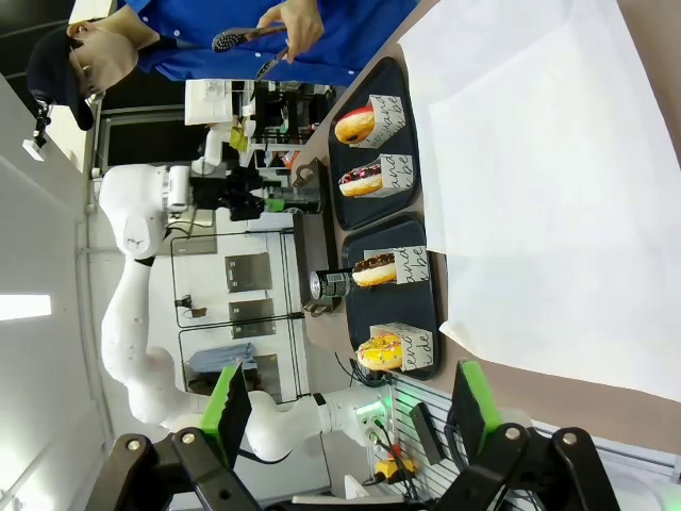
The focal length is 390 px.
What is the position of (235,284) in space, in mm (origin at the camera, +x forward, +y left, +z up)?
(4616, 1300, -266)

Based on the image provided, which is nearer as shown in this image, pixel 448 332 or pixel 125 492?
pixel 125 492

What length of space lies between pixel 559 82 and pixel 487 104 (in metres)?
0.105

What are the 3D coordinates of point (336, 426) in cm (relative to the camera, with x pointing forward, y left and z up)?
(101.2, 1.3, -45.6)

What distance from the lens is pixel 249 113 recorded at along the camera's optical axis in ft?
8.788

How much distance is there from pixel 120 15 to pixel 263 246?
13.867 feet

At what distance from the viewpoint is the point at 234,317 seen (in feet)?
15.067

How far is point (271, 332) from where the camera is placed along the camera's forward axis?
15.868 ft

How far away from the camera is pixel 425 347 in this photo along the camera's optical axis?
558mm

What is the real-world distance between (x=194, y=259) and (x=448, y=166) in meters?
4.320

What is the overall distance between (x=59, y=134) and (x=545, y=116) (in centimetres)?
471.2

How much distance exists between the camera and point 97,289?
12.268ft

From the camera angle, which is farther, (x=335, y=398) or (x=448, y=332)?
(x=335, y=398)

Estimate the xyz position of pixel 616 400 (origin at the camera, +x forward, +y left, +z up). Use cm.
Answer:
(27.6, -25.5, -12.8)

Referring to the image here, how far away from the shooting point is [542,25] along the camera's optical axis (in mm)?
304

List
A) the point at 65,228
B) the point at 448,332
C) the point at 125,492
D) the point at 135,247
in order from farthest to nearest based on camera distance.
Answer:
the point at 65,228 → the point at 135,247 → the point at 448,332 → the point at 125,492

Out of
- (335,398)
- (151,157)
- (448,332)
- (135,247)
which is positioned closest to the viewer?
(448,332)

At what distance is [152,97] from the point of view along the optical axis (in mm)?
4263

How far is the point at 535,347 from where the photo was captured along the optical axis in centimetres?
37.0

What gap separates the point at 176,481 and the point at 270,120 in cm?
310.5

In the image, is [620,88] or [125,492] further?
[620,88]

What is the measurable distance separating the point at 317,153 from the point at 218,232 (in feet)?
12.229

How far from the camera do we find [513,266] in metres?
0.397
